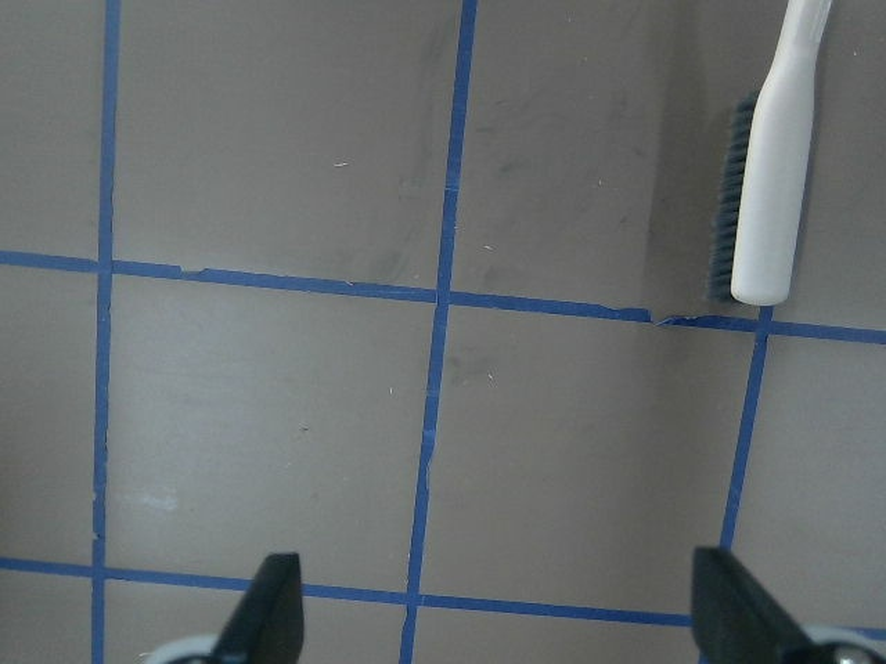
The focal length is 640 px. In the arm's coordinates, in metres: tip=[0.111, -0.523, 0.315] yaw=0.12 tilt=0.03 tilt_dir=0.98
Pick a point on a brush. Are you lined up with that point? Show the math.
Brush: pixel (767, 158)
Where the gripper would land: (458, 376)
Error right in the picture ≈ 0.195 m
Error up in the picture ≈ 0.143 m
Picture right, in the arm's axes = (cos(yaw), sin(yaw)) = (cos(0.12), sin(0.12)) = (0.993, 0.120)
Picture up, in the arm's axes = (-sin(yaw), cos(yaw)) = (-0.120, 0.993)
Move = error right × picture right + error up × picture up = 0.195 × (0.993, 0.120) + 0.143 × (-0.120, 0.993) = (0.176, 0.165) m
Goal = tip + move = (0.111, -0.523) + (0.176, 0.165) = (0.287, -0.358) m
Length of the move = √(0.176² + 0.165²) = 0.241 m
Lined up (within 0.02 m)? 0.241 ≥ 0.02, so no
